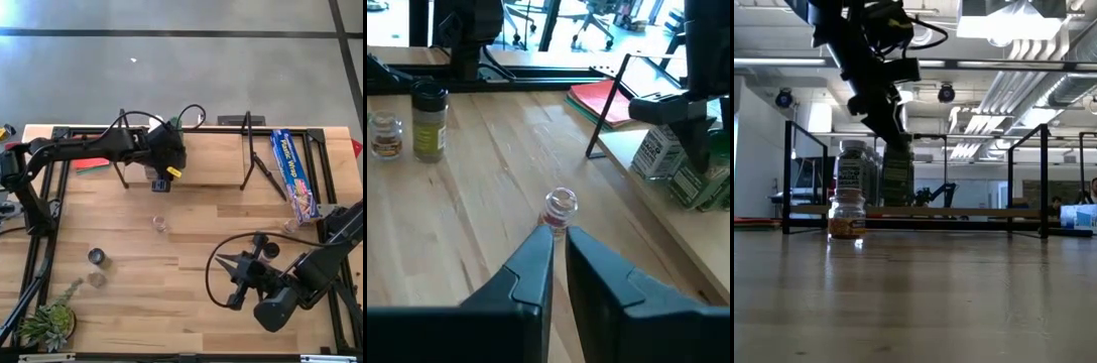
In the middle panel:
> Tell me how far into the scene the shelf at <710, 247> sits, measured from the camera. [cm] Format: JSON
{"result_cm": 41.8}
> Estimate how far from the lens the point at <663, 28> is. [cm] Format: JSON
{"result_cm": 412.7}
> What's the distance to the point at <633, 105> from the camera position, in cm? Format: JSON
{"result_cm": 33.3}
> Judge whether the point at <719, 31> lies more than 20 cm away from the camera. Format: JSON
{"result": true}
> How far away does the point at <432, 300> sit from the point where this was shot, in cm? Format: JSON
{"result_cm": 32.1}
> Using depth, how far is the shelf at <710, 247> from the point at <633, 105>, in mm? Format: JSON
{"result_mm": 214}
